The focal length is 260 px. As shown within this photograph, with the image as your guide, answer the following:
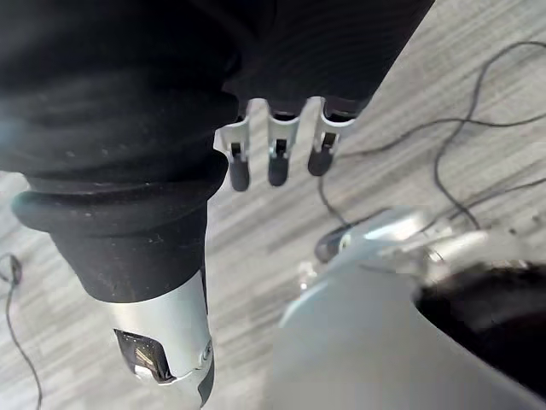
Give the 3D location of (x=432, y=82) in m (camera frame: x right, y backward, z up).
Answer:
(0.354, -0.541, 0.283)

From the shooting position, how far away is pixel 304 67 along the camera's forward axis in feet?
0.272

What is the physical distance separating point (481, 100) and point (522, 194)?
20.2 centimetres

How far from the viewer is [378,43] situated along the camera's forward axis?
0.249 ft

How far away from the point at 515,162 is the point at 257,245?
54.5 cm

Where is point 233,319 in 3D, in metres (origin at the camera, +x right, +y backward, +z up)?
(-0.079, -0.606, -0.247)

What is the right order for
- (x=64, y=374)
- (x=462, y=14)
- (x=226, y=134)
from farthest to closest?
(x=64, y=374) > (x=462, y=14) > (x=226, y=134)

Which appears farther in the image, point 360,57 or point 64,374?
point 64,374

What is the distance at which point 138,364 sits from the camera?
0.291 ft

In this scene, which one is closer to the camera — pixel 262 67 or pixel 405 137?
pixel 262 67

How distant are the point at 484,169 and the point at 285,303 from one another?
0.486 meters

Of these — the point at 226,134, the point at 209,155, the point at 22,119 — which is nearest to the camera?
the point at 22,119

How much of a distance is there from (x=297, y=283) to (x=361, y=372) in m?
0.439

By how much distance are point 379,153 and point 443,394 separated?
52.0 centimetres

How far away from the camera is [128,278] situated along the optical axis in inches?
2.73

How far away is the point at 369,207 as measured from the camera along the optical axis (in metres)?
0.545

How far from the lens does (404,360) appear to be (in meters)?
0.131

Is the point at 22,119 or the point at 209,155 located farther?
the point at 209,155

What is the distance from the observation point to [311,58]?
3.10 inches

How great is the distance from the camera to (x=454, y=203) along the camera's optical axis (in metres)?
0.502

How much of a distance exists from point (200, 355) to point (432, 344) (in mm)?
116

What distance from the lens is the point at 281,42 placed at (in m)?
0.069

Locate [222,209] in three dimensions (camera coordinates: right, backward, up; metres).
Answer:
(-0.113, -0.651, 0.014)
